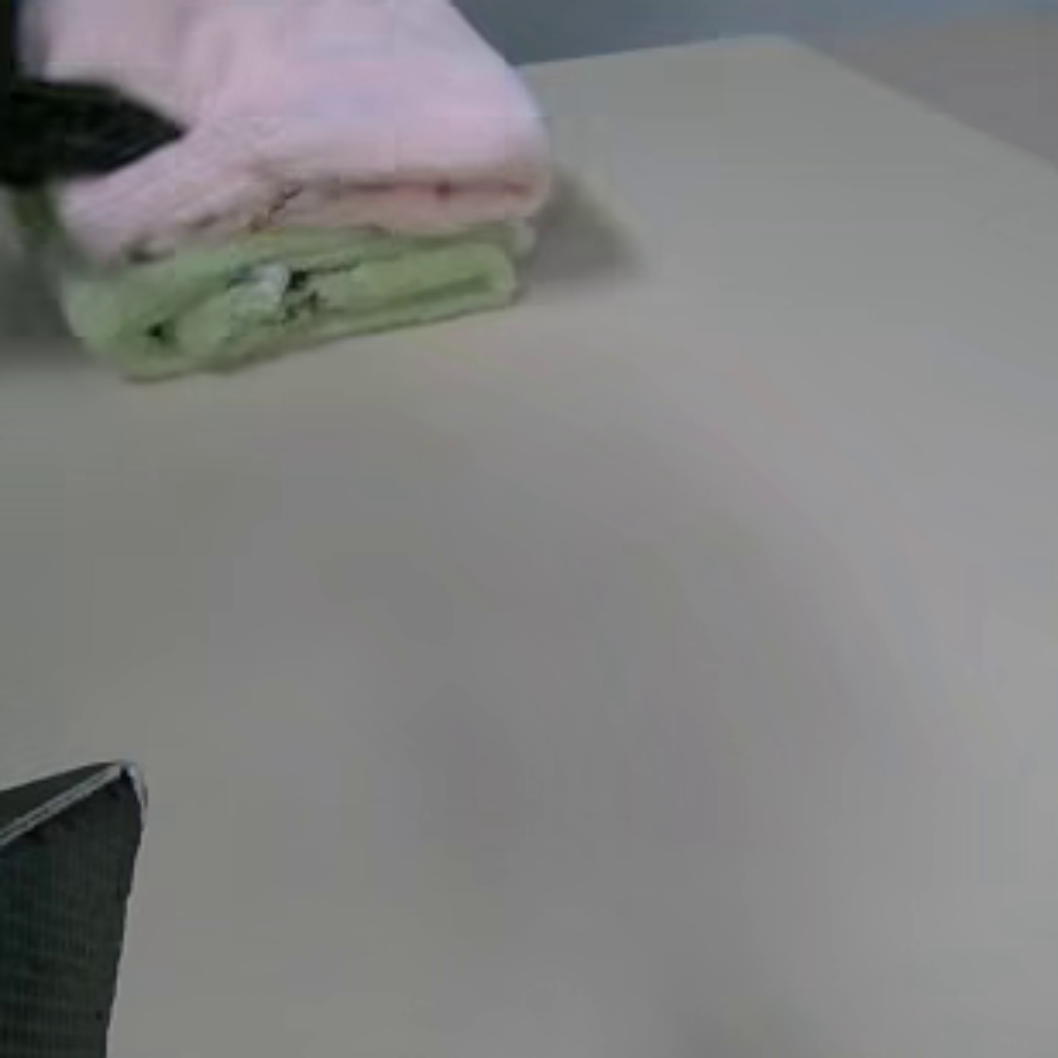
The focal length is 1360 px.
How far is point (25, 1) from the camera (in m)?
0.385
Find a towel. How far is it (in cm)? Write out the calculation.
Position in the image: (266, 293)
Endpoints: (59, 290), (482, 309)
Size in the image = sqrt((482 - 59)**2 + (309 - 290)**2) = 423 px
Real size ~ 13.8 cm
Depth = focal length * real size / size in the image = 1360 * 13.8 / 423 = 44.4 cm
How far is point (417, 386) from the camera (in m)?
0.429
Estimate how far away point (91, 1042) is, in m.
0.087
